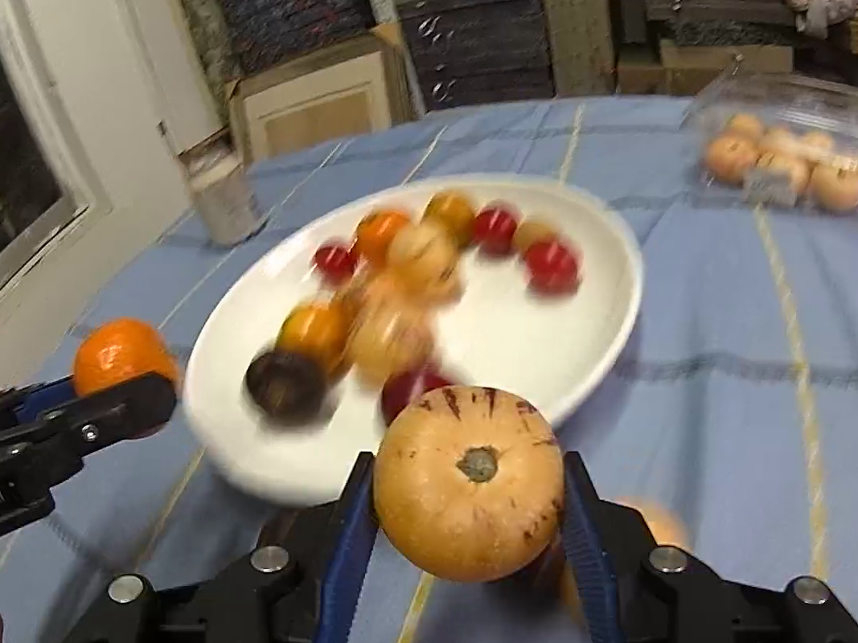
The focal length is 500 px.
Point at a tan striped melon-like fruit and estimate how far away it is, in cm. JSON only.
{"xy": [469, 494], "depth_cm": 10.0}
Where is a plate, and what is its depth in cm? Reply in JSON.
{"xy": [588, 329], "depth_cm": 23.7}
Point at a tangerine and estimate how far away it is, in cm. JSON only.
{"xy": [117, 355], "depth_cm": 14.8}
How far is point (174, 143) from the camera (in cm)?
126.6
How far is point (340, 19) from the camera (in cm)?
122.0
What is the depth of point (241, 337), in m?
0.294
